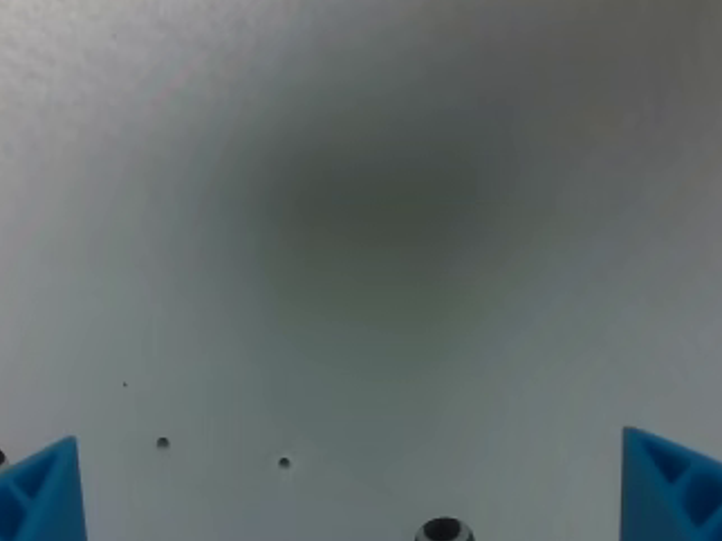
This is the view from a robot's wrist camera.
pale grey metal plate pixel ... (x=63, y=156)
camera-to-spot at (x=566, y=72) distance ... 14.2 inches.
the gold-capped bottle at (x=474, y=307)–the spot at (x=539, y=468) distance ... No gold-capped bottle in view.
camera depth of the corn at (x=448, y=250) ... Not found.
